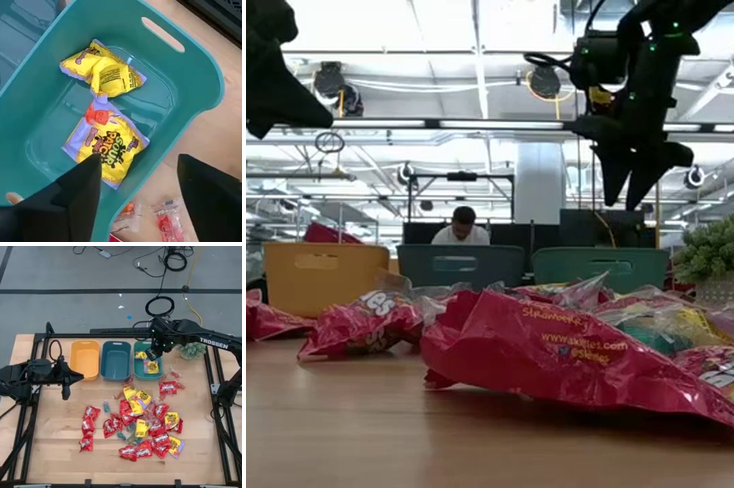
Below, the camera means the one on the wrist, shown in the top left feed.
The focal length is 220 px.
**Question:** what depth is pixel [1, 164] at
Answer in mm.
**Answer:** around 206 millimeters

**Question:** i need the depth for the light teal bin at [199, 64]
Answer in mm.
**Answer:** around 183 millimeters

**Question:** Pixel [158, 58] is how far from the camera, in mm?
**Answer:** around 225 millimeters

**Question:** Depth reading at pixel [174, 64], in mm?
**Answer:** around 213 millimeters

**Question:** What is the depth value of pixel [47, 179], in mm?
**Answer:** around 246 millimeters

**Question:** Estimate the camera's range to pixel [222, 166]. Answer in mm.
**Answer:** around 250 millimeters

